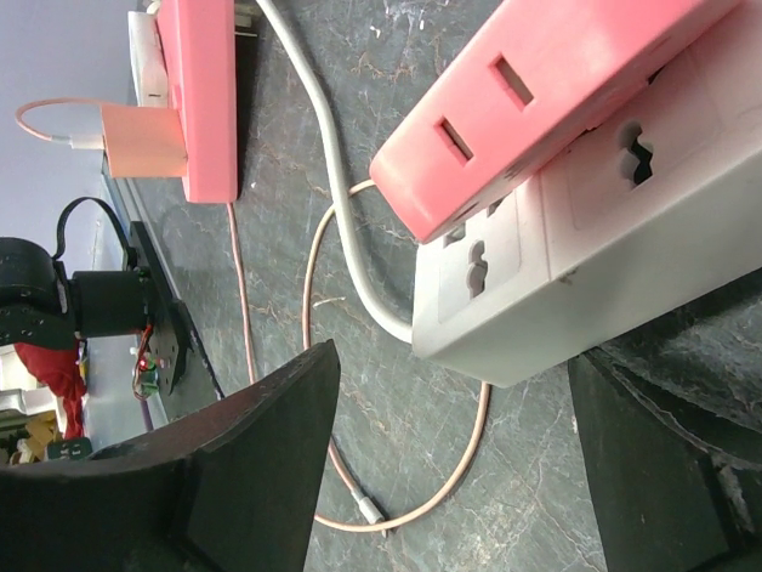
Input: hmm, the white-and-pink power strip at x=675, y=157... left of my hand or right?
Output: Right.
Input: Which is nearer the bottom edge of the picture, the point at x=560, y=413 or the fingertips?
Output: The point at x=560, y=413.
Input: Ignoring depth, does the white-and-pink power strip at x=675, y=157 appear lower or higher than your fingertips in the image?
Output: Higher.
